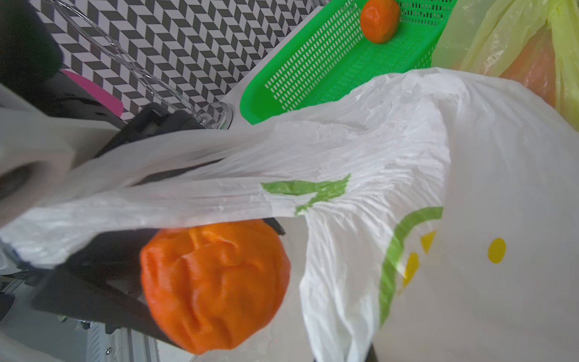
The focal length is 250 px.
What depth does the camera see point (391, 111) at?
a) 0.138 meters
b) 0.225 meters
a) 0.138 meters
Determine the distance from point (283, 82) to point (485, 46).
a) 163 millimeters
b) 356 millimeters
b) 356 millimeters
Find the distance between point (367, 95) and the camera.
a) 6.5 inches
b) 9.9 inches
a) 6.5 inches
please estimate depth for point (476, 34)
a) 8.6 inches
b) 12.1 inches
a) 8.6 inches
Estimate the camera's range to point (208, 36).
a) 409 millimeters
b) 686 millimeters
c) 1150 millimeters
b) 686 millimeters
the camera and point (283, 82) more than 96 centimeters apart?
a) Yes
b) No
b) No
